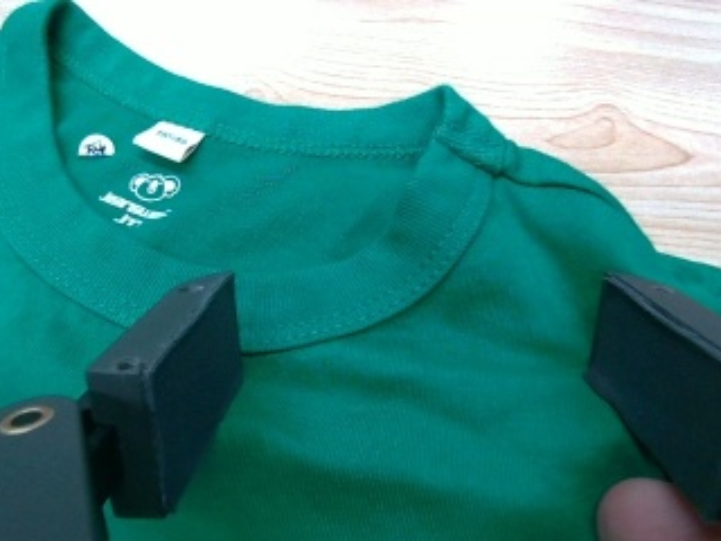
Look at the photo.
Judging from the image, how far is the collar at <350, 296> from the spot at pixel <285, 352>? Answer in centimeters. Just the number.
1.7
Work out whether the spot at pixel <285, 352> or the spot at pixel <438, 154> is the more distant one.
spot at pixel <438, 154>
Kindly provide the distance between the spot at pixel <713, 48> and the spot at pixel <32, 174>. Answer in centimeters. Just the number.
20.2
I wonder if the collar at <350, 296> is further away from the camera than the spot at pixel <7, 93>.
no
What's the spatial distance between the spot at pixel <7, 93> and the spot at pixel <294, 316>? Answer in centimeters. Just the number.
10.7
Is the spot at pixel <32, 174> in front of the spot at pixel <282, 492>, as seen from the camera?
no
